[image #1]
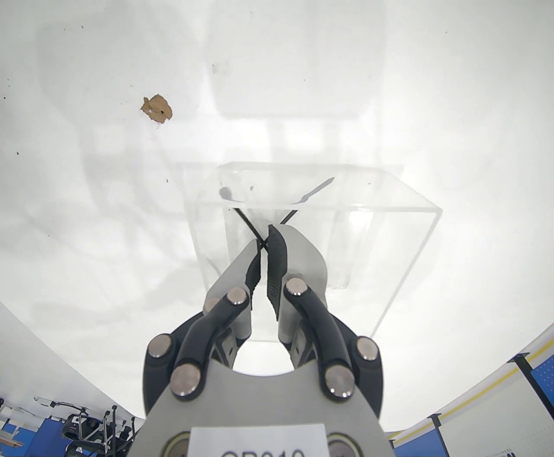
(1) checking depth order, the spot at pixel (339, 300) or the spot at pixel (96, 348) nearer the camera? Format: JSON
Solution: {"value": "spot at pixel (339, 300)"}
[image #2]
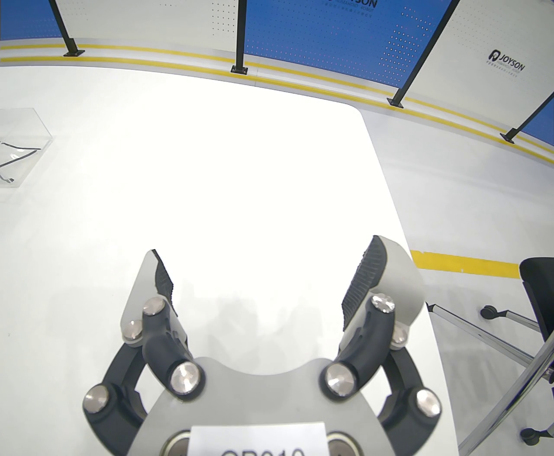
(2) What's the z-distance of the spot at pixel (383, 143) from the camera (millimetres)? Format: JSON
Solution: {"value_mm": 1566}
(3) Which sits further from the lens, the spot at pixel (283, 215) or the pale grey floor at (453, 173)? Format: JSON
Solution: {"value": "pale grey floor at (453, 173)"}
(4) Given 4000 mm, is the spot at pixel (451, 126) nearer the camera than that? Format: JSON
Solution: {"value": true}
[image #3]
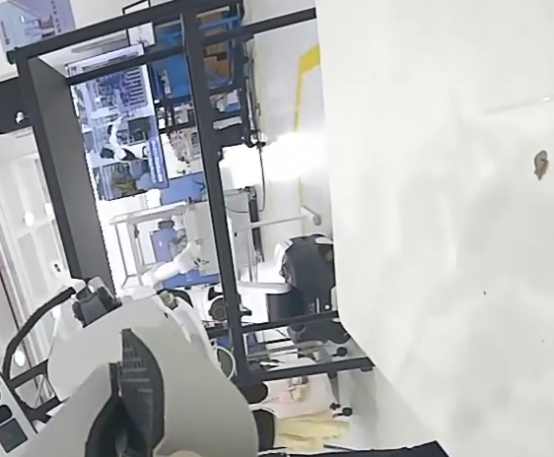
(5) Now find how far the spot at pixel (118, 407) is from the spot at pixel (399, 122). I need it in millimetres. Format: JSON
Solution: {"value_mm": 410}
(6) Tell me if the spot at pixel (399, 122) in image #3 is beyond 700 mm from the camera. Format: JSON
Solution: {"value": false}
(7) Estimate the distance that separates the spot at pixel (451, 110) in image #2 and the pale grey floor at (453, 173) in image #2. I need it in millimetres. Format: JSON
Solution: {"value_mm": 1025}
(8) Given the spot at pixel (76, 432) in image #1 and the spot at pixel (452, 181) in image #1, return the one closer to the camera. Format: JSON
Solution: {"value": "spot at pixel (452, 181) in image #1"}
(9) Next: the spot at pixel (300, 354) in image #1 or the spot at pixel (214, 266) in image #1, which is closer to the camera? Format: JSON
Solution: {"value": "spot at pixel (300, 354) in image #1"}
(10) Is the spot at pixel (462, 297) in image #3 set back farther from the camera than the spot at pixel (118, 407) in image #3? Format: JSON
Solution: {"value": true}
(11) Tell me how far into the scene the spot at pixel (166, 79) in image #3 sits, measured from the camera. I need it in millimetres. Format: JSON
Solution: {"value_mm": 4220}
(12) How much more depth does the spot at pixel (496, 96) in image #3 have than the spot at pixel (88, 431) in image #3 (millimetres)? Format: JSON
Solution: {"value_mm": 241}
